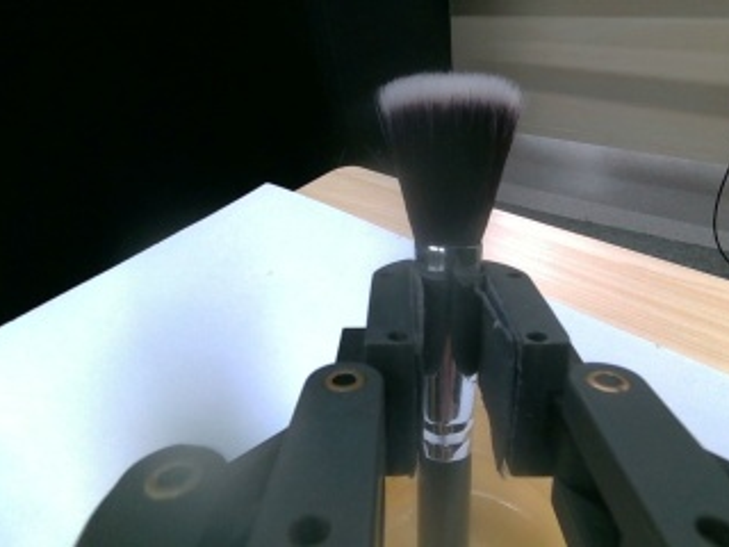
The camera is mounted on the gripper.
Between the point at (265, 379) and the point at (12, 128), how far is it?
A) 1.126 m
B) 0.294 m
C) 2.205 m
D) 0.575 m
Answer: D
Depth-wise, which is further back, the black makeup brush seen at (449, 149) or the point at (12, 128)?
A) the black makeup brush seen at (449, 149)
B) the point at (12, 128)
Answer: B
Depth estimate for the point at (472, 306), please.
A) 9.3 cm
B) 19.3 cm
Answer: A
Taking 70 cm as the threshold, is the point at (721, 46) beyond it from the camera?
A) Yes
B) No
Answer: A
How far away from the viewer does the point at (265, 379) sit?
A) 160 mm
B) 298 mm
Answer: B
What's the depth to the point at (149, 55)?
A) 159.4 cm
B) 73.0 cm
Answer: B
